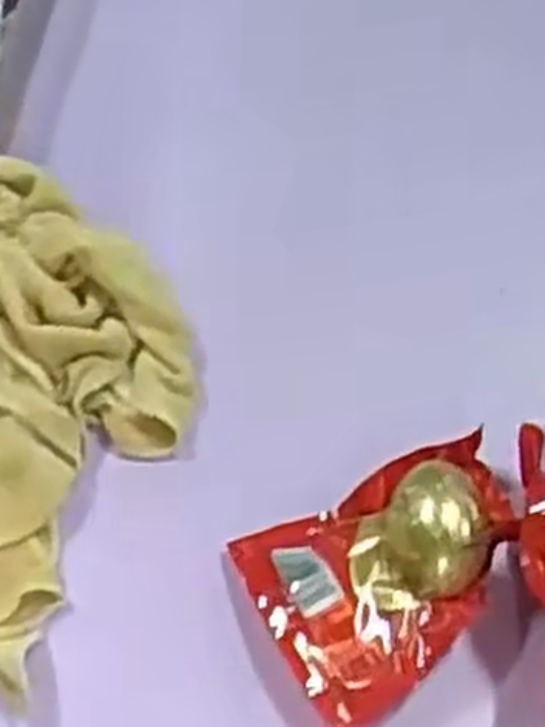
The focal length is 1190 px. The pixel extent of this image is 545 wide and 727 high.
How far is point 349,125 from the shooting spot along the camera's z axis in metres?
1.018

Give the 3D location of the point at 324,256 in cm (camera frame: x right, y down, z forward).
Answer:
(4.9, -9.9, 110.0)

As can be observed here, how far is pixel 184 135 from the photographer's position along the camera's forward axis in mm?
1021

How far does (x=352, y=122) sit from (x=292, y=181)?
3.06 inches

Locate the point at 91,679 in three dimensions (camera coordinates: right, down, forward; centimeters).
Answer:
(-7.4, 13.0, 49.5)

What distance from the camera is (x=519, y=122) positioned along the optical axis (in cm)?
101.1

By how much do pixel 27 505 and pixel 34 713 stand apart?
0.084 meters

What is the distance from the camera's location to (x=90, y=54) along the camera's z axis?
970 millimetres

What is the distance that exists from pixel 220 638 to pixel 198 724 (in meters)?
0.036

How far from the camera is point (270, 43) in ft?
3.173

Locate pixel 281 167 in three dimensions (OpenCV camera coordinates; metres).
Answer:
(0.009, -0.172, 1.046)

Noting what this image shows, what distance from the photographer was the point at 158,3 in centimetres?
93.4

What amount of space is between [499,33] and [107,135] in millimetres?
340

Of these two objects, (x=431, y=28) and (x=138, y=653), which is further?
(x=431, y=28)

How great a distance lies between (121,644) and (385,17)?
61.2cm

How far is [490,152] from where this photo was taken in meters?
1.027

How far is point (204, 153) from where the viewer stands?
3.388 feet

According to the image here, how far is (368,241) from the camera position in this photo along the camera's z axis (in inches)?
43.09

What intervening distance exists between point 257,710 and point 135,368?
6.25 inches
